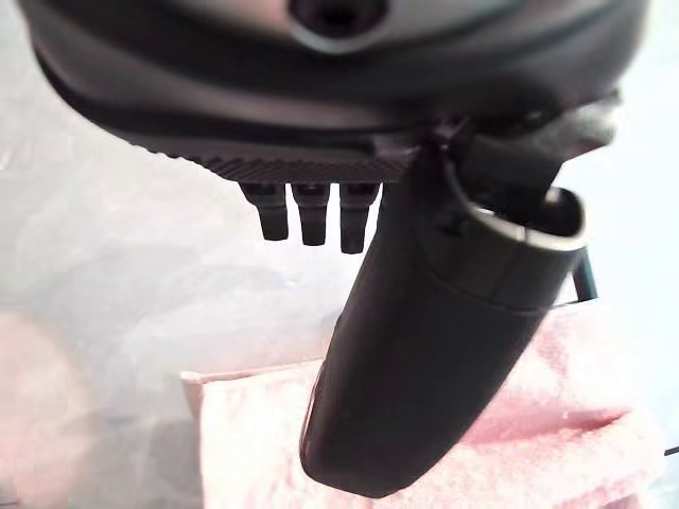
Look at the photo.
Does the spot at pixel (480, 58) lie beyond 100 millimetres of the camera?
No
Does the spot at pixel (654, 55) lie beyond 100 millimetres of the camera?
Yes
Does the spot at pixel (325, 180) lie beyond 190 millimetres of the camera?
No
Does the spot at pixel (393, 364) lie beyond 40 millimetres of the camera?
Yes
